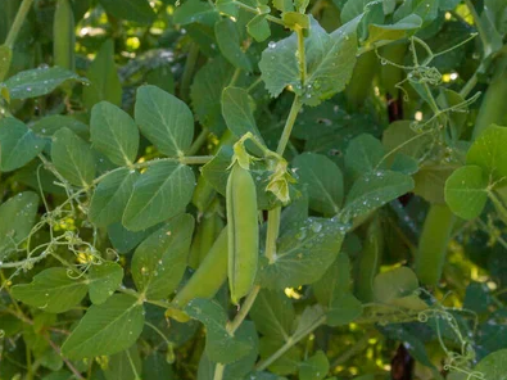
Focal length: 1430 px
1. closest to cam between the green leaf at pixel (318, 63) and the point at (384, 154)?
green leaf at pixel (318, 63)
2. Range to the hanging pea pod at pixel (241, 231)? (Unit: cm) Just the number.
73
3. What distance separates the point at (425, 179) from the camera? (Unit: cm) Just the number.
90
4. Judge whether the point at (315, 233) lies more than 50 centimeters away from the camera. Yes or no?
Yes
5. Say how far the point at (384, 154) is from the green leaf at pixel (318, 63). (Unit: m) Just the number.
0.16
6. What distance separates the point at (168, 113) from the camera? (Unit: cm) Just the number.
82
